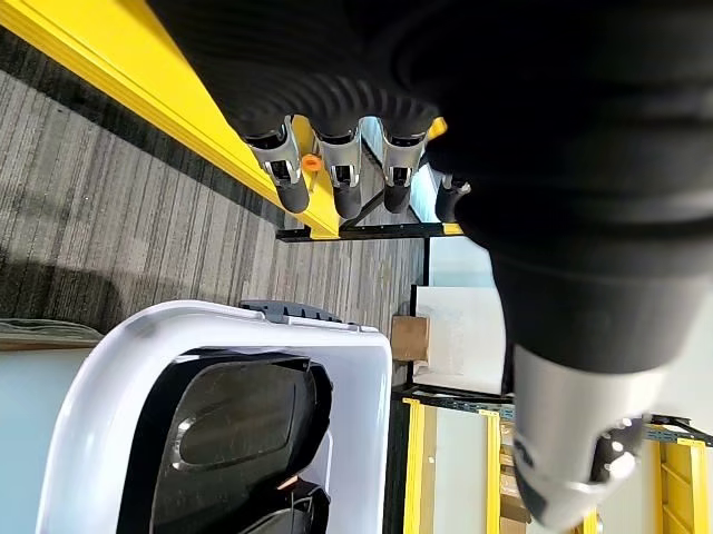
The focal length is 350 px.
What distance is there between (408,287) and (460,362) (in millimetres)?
440

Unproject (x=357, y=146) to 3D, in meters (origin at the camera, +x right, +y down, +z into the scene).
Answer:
(-0.003, -0.059, 0.147)

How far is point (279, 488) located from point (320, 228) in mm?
558

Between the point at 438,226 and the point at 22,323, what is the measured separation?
684 millimetres

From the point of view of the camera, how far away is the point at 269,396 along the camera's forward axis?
0.322 m

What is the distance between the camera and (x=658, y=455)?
1368mm

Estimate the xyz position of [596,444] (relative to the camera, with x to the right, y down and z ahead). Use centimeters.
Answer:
(4.3, 2.9, 6.5)

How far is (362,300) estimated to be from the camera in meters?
1.293

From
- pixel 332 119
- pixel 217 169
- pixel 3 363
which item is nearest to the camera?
pixel 332 119

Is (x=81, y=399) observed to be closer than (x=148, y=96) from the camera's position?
Yes

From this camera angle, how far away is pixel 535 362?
6.4cm

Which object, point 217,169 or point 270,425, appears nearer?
point 270,425

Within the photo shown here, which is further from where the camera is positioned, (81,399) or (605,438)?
(81,399)

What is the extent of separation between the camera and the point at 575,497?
0.236 ft

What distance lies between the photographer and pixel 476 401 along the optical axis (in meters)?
1.479

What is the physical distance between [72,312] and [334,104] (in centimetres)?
56.0

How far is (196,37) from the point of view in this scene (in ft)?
0.225

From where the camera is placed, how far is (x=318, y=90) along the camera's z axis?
0.080m

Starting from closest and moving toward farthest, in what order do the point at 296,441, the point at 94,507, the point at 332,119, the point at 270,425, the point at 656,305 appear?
the point at 656,305 → the point at 332,119 → the point at 94,507 → the point at 270,425 → the point at 296,441

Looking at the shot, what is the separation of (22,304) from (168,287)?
0.632 feet

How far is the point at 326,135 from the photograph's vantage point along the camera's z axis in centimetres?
11.8

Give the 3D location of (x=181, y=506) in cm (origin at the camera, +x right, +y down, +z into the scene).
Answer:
(-12.2, 14.7, 23.3)

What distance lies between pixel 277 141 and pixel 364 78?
6.3cm
